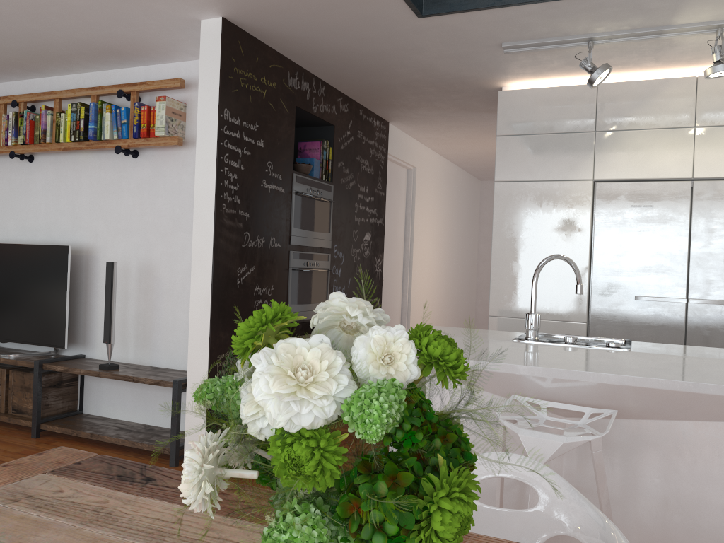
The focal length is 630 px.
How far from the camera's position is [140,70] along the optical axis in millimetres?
4259

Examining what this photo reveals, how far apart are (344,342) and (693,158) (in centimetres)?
378

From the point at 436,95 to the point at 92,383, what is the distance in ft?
10.6

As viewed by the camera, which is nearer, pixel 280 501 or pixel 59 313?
pixel 280 501

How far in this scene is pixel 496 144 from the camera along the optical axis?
4.26 meters

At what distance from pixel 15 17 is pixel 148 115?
34.4 inches

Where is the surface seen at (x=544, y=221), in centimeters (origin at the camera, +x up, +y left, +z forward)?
(33, -120, 413)

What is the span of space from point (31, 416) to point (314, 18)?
3.18m

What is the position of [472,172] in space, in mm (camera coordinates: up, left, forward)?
(1298, -1446, 8195)

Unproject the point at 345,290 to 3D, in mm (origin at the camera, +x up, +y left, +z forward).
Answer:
(-152, 130, 4887)

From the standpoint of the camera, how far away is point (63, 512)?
115 cm

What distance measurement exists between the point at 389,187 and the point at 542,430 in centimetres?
386

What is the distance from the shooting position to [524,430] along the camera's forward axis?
204 centimetres

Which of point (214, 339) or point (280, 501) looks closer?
point (280, 501)

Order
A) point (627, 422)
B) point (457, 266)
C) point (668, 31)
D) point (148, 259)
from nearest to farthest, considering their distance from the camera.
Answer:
point (627, 422)
point (668, 31)
point (148, 259)
point (457, 266)

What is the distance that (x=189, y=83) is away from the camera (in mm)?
4095

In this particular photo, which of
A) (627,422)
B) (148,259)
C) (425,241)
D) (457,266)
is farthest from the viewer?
(457,266)

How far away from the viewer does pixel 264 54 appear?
371 cm

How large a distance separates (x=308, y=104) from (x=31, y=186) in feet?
7.22

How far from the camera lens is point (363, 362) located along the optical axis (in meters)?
0.64

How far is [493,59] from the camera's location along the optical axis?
3817mm

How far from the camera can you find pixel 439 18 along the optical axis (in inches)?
127

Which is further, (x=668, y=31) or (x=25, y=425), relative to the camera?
(x=25, y=425)
